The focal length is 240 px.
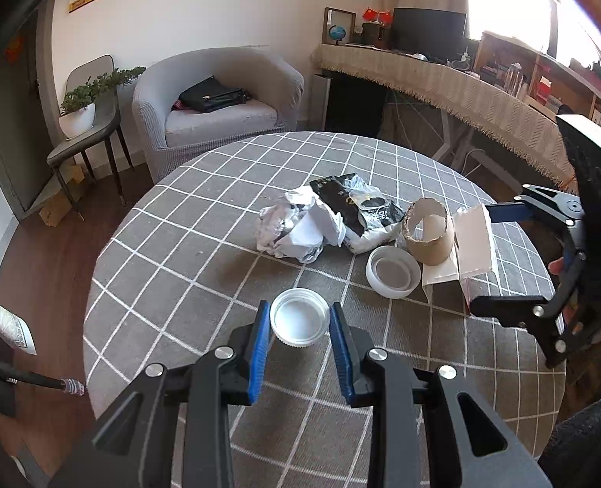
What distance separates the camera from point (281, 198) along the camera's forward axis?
0.451 ft

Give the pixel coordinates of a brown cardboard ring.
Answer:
[430, 233]

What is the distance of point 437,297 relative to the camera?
15.3cm

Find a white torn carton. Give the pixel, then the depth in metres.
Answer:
[475,243], 0.130 metres

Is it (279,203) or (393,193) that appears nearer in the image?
(279,203)

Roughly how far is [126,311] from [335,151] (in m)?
0.289

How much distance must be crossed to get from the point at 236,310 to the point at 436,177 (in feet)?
0.989

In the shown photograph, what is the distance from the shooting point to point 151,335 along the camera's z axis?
11.8 centimetres

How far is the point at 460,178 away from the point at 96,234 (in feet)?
4.388

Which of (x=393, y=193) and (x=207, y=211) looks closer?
(x=207, y=211)

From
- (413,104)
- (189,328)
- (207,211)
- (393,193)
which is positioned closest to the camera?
(189,328)

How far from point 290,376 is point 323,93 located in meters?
1.535

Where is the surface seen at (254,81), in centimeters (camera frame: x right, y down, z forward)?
(-23.1, -81.7, 97.2)

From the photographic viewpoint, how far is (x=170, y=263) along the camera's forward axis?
15.6 cm

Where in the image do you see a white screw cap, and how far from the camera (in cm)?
(299, 322), 12.1 cm

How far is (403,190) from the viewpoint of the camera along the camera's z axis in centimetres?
24.6

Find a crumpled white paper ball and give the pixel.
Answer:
(298, 230)

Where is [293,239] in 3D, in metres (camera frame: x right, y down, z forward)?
(-0.004, -0.002, 0.134)

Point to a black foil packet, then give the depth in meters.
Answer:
[359, 212], 0.167 meters

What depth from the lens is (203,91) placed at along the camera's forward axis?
3.077 ft

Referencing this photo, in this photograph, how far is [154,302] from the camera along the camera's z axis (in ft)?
0.438

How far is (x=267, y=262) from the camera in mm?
165

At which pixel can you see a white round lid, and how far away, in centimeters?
(394, 272), 16.3 centimeters
